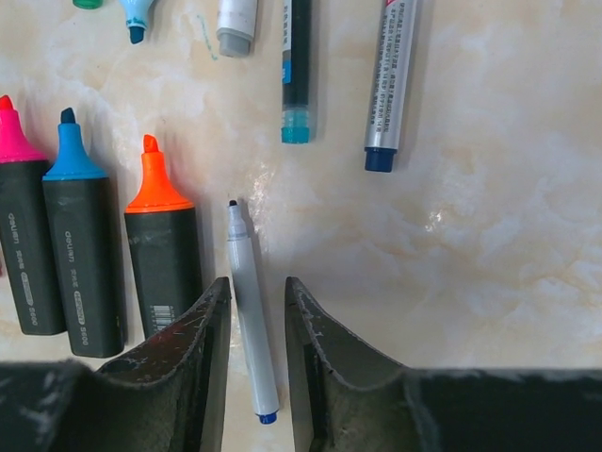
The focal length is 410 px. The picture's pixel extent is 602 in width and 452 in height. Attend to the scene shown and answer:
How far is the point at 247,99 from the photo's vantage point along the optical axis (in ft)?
0.48

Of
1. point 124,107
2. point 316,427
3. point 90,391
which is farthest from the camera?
point 124,107

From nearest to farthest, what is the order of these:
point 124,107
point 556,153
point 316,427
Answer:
point 316,427
point 556,153
point 124,107

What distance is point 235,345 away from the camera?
0.16 m

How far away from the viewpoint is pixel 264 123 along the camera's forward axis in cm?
14.7

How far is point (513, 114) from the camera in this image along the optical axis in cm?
13.2

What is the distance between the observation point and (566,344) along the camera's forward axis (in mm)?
138

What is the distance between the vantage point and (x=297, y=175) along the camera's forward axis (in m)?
0.15

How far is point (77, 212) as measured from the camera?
0.15 metres

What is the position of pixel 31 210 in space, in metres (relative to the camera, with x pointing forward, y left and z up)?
(0.155, 0.108, 0.006)

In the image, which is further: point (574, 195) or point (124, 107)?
point (124, 107)

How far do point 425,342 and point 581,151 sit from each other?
78mm

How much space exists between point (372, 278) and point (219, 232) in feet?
0.20

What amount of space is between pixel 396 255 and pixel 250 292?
54mm

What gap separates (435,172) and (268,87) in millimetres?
64

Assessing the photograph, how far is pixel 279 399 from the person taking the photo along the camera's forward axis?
0.16 meters

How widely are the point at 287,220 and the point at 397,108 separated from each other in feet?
0.17

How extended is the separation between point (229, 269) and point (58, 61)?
0.361 feet

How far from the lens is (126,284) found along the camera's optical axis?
0.543 feet

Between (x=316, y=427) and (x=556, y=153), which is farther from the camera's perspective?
(x=556, y=153)

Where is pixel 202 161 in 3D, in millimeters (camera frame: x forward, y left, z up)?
(153, 38, 24)

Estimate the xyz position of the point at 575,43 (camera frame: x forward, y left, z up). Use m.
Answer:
(0.127, -0.081, 0.054)
